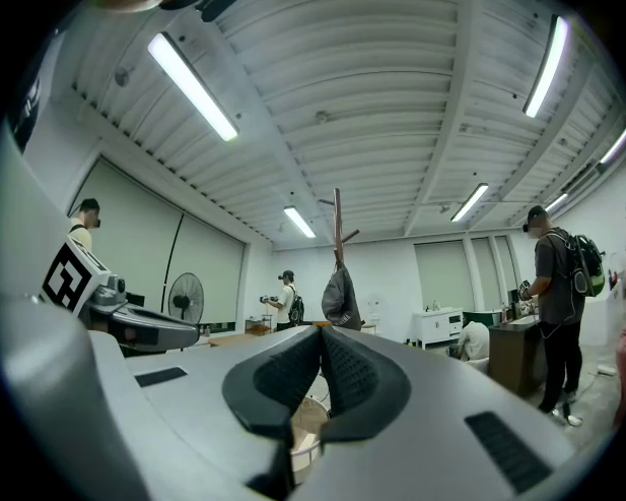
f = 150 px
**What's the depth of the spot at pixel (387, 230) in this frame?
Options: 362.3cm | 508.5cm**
508.5cm

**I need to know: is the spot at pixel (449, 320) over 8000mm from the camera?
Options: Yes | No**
No

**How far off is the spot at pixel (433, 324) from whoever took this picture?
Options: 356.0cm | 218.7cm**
356.0cm

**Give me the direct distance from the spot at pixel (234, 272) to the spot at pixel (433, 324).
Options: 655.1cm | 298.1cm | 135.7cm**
655.1cm

